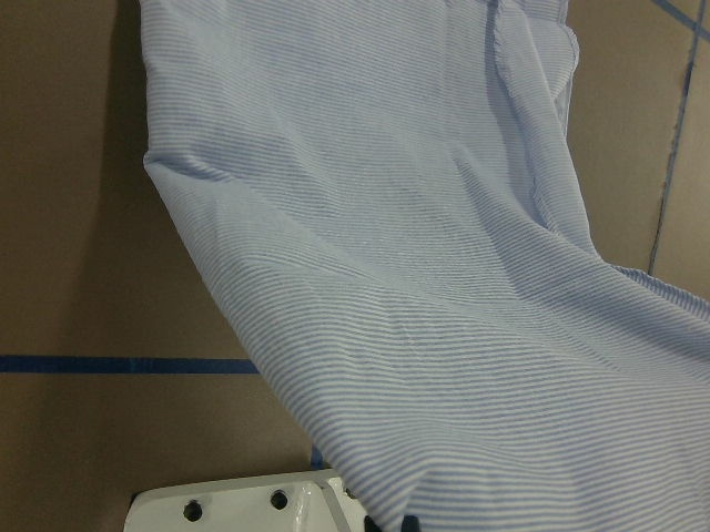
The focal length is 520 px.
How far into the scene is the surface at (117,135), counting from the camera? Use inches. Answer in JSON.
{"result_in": 11.2}
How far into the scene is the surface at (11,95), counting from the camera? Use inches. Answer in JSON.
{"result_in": 10.2}
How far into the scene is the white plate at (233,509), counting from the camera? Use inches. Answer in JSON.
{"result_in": 12.7}
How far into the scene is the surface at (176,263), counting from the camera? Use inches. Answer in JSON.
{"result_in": 12.2}
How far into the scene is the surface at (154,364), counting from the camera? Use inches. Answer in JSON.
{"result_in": 12.3}
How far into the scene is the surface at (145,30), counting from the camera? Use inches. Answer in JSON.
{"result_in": 10.6}
